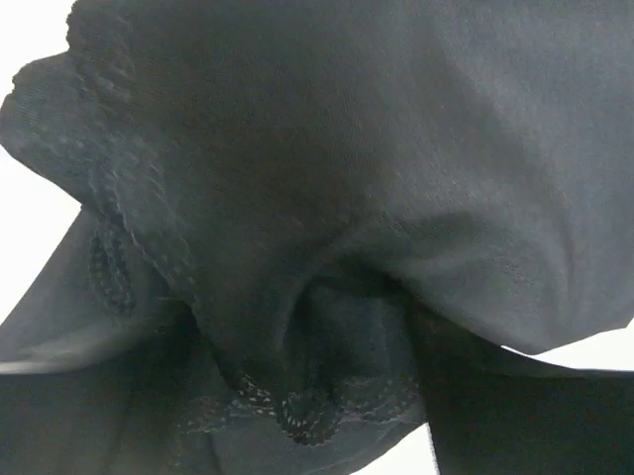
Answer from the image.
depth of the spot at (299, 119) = 7.9 cm
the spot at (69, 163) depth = 8.4 cm
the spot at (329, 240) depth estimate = 8.6 cm
